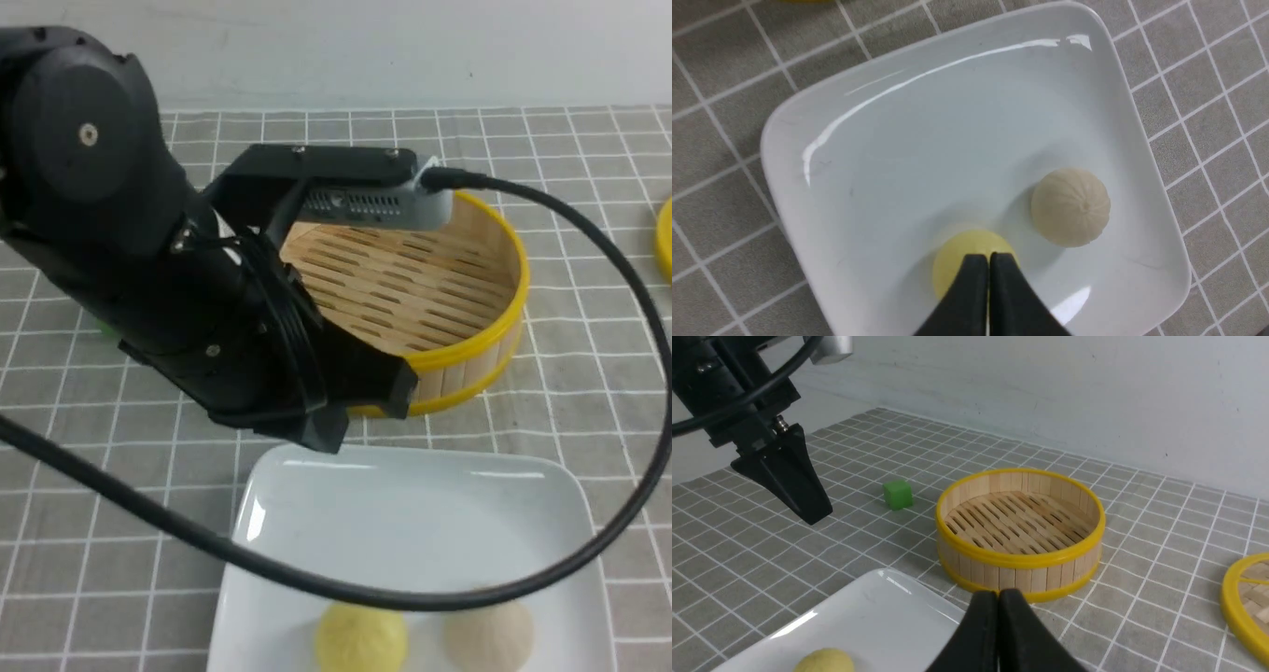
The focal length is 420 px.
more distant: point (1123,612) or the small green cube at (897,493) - The small green cube at (897,493).
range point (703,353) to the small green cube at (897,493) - 40.9 cm.
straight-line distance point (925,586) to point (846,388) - 85.8 cm.
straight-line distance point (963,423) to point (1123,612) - 63.9 cm.
